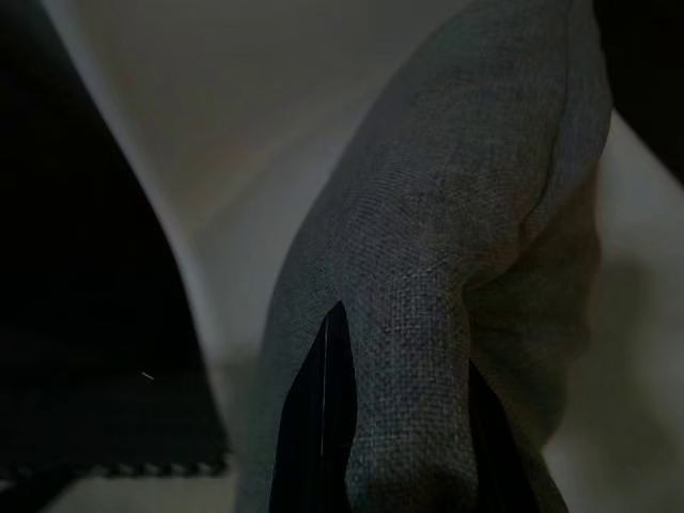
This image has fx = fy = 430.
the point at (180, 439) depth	32.8in
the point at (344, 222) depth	4.4in
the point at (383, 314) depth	3.0in
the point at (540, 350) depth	5.7in
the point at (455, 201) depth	4.0in
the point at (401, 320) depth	3.0in
